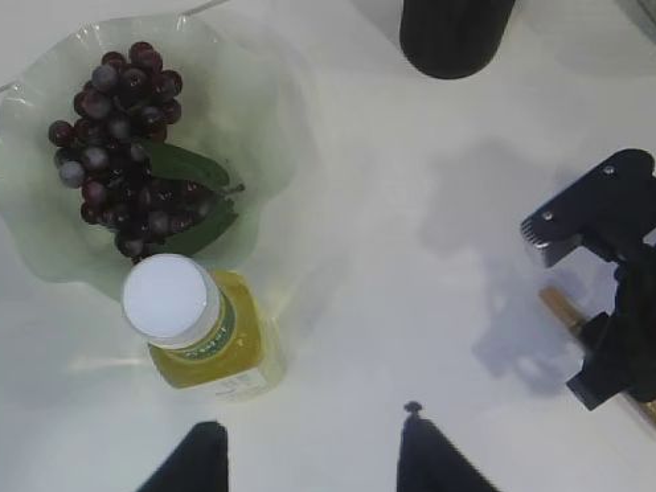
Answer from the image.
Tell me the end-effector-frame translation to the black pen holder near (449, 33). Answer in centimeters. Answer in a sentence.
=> Relative to the gripper's fingertips, the black pen holder near (449, 33) is positioned 10.1 cm to the right, 7.9 cm up and 40.5 cm forward.
